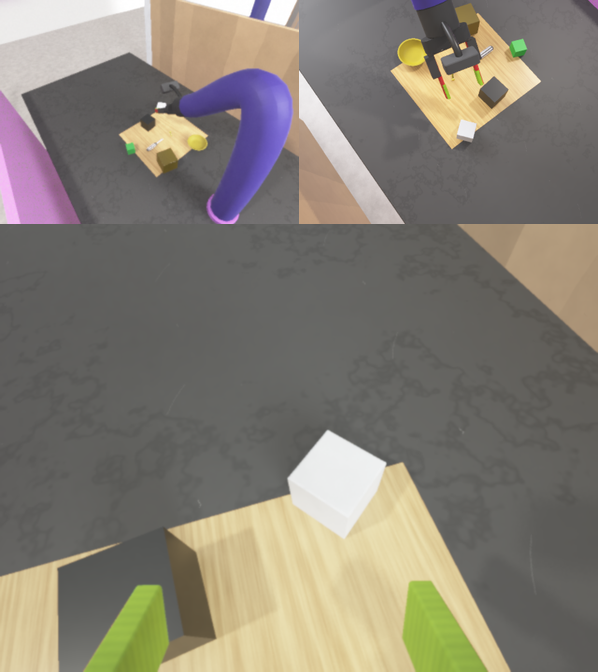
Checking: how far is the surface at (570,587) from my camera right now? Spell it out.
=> one hundred seventy-three millimetres
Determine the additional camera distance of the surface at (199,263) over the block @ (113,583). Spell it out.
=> two hundred twelve millimetres
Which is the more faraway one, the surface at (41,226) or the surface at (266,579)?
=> the surface at (41,226)
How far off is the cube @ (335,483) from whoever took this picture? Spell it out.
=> one hundred seventy-one millimetres
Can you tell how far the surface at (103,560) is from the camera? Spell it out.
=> one hundred forty-seven millimetres
